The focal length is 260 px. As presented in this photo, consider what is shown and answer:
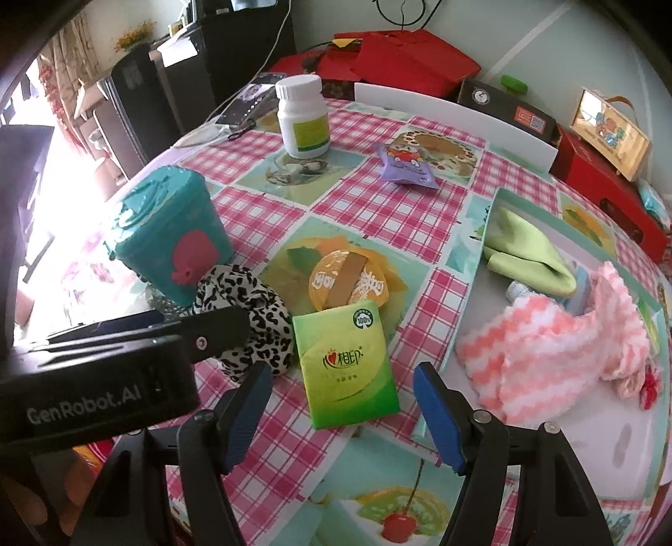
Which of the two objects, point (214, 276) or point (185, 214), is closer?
point (185, 214)

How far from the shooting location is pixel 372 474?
0.122 metres

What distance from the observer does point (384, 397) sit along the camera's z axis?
12.4 centimetres

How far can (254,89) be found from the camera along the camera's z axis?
14.11 inches

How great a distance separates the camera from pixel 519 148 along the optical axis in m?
0.308

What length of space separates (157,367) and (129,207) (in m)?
0.147

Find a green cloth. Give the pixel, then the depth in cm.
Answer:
(524, 256), 15.7 cm

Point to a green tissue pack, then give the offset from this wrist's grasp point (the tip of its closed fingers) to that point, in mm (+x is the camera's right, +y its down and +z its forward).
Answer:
(348,360), offset (3, -4, -1)

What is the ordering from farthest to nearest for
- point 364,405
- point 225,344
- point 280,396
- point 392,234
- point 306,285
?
point 392,234 > point 306,285 > point 280,396 > point 364,405 > point 225,344

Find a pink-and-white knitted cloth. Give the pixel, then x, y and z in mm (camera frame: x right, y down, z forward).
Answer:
(546,357), at (123, 37, 115)

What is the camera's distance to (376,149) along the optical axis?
0.279 m

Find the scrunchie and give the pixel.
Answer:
(251, 306)

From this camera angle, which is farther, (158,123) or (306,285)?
(158,123)

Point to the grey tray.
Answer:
(594,448)

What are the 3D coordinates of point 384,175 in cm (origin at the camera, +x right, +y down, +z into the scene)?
(4.3, -11.8, 23.1)

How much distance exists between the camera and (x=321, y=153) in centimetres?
28.2

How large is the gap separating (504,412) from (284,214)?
0.767 ft

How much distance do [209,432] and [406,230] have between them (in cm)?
20.1

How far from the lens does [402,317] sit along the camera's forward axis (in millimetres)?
170

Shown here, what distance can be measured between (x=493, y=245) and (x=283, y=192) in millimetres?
205

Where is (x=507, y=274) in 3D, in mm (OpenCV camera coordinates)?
(115, -15, 151)

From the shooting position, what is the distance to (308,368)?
128mm
